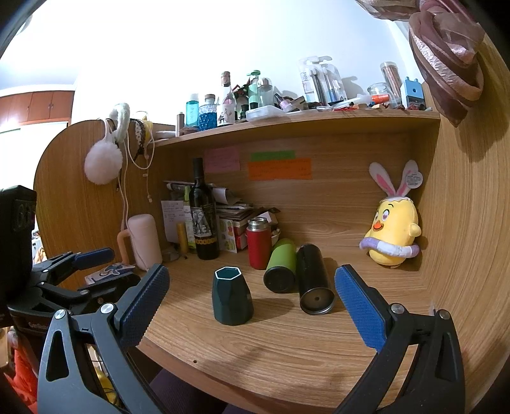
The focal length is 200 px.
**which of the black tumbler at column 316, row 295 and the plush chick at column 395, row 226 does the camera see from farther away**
That's the plush chick.

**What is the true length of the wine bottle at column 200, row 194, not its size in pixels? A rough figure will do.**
Around 0.30 m long.

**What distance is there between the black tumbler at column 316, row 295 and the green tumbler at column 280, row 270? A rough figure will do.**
~0.09 m

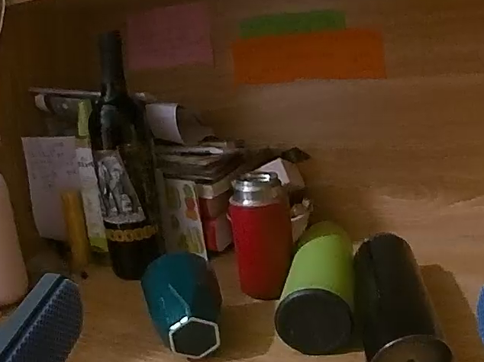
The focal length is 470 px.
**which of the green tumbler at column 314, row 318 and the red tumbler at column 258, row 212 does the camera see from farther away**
That's the red tumbler.

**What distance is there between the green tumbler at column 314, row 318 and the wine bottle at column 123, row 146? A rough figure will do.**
~0.29 m

